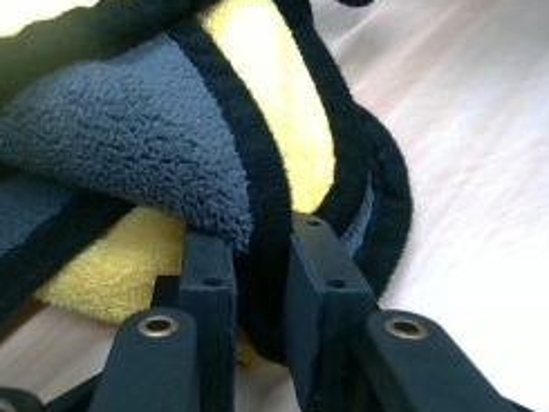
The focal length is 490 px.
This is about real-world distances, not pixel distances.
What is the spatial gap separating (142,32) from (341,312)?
6.1 centimetres

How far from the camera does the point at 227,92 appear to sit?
88mm

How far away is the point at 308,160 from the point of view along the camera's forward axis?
104 millimetres

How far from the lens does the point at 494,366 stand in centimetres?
13.0

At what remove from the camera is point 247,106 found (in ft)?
0.29

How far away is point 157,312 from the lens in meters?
0.07

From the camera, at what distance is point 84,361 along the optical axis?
10.3 centimetres

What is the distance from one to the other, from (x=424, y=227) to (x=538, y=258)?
0.03 m

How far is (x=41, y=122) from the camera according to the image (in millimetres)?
80

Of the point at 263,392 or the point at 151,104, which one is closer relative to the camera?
the point at 151,104

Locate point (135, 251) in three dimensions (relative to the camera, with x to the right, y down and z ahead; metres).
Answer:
(-0.029, 0.010, 0.099)

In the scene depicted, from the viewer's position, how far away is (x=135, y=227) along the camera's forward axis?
0.10 m

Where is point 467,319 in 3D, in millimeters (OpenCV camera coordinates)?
(51, 30, 136)

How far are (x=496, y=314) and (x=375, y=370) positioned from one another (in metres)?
0.09

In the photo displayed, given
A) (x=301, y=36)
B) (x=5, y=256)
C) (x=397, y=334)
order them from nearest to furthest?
(x=397, y=334) → (x=5, y=256) → (x=301, y=36)

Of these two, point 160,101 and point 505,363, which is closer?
point 160,101

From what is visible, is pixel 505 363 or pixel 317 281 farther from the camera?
pixel 505 363

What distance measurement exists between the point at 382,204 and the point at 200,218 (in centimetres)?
4.8

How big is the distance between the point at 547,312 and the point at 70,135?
130 millimetres

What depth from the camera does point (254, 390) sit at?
0.355 feet

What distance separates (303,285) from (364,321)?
0.01 metres

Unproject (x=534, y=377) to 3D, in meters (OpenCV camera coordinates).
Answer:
(0.064, 0.043, 0.129)

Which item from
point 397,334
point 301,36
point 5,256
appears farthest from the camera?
point 301,36
